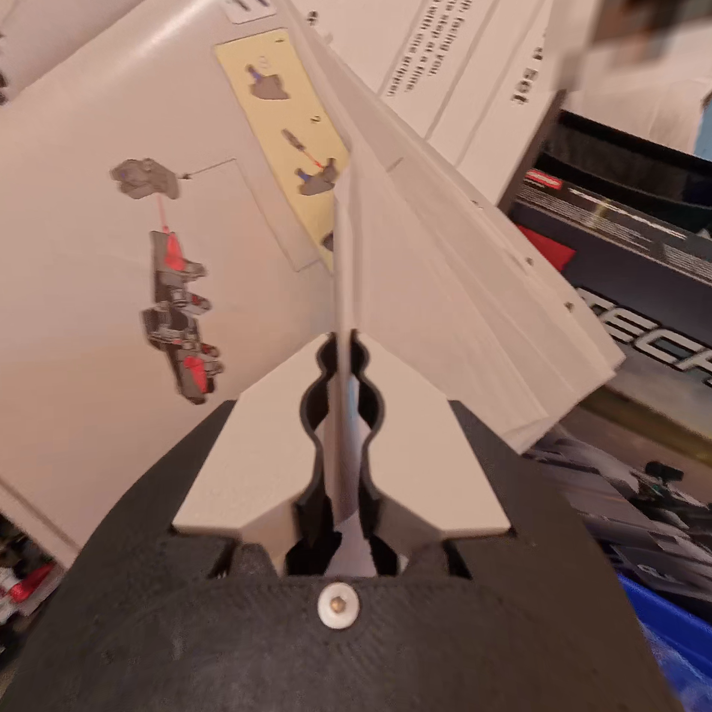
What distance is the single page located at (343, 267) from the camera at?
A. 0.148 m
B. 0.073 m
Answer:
A. 0.148 m
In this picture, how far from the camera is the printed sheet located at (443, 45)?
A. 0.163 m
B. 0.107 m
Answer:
A. 0.163 m
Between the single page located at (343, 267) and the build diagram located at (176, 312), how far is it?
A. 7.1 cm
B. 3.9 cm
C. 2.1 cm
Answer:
A. 7.1 cm
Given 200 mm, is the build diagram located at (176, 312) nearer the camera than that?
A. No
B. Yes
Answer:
B. Yes
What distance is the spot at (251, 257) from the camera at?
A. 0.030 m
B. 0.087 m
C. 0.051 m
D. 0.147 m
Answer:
D. 0.147 m
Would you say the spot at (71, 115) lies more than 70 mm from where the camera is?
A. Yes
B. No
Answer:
A. Yes
